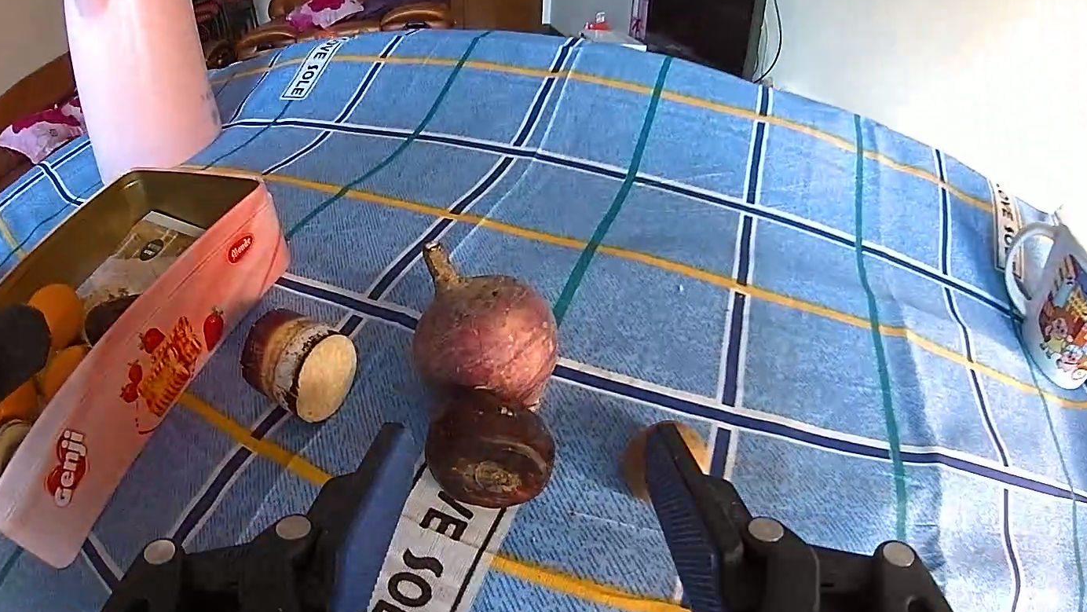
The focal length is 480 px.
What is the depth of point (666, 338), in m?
0.198
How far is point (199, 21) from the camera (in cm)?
257.3
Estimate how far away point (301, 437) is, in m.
0.154
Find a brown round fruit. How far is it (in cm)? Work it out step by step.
Position in the image: (487, 448)
Endpoints: (430, 426), (549, 478)
Size in the image = sqrt((549 - 430)**2 + (478 - 426)**2) = 130 px
Physical size ~ 3.7 cm
Distance from the camera = focal length * physical size / size in the image = 480 * 3.7 / 130 = 13.7 cm
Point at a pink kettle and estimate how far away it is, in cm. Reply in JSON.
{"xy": [147, 98], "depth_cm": 28.3}
